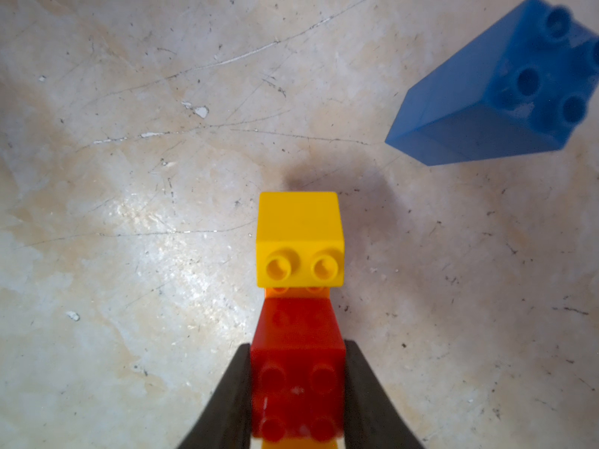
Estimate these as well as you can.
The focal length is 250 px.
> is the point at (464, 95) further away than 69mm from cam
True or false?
true
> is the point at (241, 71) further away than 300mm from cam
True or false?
false
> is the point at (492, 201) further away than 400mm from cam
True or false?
false
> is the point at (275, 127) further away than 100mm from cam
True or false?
true
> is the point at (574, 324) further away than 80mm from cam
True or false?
true
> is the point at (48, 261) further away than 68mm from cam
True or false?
true
